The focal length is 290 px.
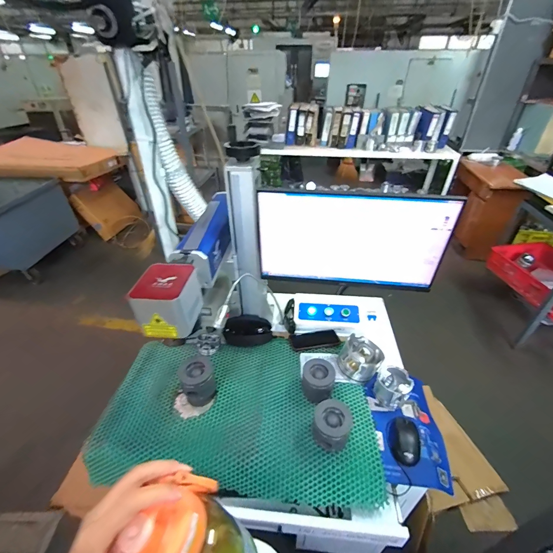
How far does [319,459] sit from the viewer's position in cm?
69.5

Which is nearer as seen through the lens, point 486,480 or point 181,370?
point 181,370

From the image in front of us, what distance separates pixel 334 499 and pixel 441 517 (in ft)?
3.996

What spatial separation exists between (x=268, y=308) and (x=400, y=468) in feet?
2.058

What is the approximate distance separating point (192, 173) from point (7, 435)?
86.69 inches

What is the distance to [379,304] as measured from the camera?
43.41 inches

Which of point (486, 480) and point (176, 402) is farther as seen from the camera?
point (486, 480)

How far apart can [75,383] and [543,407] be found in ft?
8.420

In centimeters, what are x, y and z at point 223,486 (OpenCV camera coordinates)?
(-12.7, 49.9, 69.6)

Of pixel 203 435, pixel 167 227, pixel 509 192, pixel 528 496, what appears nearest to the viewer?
pixel 203 435

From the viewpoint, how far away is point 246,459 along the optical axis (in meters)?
0.716

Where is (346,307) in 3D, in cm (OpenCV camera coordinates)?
(25.7, 11.3, 107.3)

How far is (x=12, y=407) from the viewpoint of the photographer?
1.711 metres

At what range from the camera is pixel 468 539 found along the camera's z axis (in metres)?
1.260

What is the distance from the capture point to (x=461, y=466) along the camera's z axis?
4.776 feet

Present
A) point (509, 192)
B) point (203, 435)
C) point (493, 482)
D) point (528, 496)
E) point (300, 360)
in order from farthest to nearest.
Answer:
point (509, 192) > point (493, 482) > point (528, 496) > point (300, 360) > point (203, 435)

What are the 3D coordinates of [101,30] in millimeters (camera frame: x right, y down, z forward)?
(-413, -580, 688)

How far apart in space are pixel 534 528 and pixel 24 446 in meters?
2.280

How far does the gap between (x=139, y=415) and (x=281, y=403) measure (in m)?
0.380

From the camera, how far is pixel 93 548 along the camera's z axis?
0.231 meters

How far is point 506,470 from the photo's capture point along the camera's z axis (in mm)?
1331

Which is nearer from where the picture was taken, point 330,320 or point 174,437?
point 174,437

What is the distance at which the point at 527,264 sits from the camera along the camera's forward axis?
6.996ft
